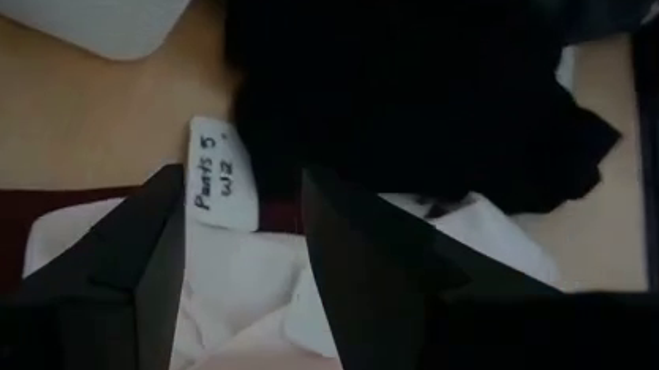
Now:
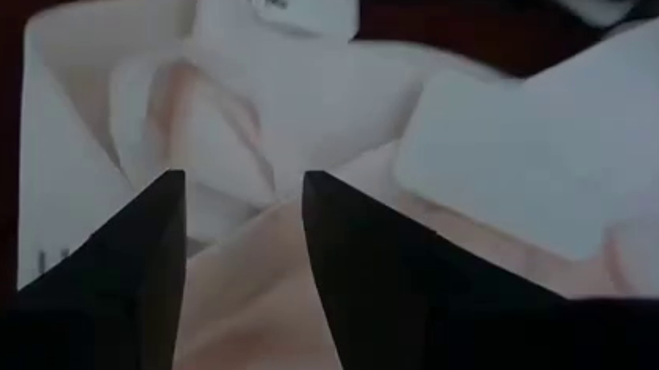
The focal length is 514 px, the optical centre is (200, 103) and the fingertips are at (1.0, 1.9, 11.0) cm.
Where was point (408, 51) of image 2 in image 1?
[290, 239]
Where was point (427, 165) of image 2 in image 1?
[308, 321]
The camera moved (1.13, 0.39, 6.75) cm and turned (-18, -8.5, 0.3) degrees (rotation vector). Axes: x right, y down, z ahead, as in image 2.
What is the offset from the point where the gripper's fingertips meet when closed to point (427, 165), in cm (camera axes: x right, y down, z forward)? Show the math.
Match in image 1: (308, 321)
Lens distortion: small
With the camera's turn undone = (308, 321) rotated by (18, 8.5, -0.3) degrees = (380, 152)
Parallax in x = 380 − 427 = -47 px
Pixels from centre = 380 − 200 = 180 px
Depth = (focal length × move right − pixels from centre × move ahead) ÷ parallax = (514 × 1.13 − 180 × 6.75) ÷ (-47) = (580.82 − 1215) ÷ (-47) = -634.18 ÷ (-47) = 13.5 cm
Right of the camera = (x − centre x) × depth ÷ focal length = (427 − 200) × 13.5 ÷ 514 = 6.0 cm
Down from the camera = (y − centre y) × depth ÷ focal length = (165 − 103) × 13.5 ÷ 514 = 1.6 cm
From the fingertips = (right, down, depth) − fingertips = (6.0, 1.6, 13.5) − (1.0, 1.9, 11.0) = (5.0, -0.3, 2.5) cm
If I closed now, would that point be between the fingertips? no
